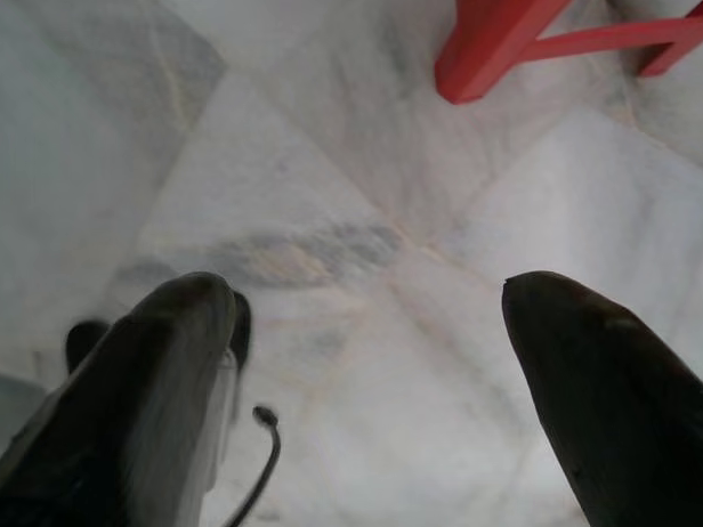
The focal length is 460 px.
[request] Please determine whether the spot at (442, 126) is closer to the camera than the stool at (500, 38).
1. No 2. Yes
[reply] 1
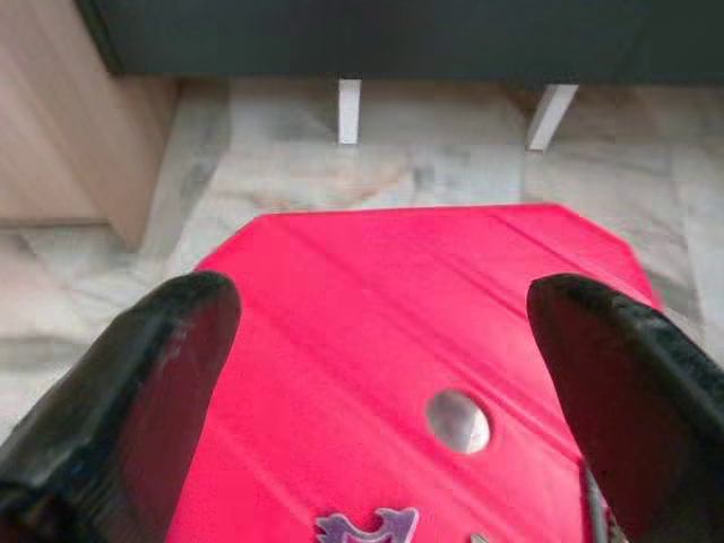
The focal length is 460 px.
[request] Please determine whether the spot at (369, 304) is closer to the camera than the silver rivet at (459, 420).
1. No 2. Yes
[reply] 1
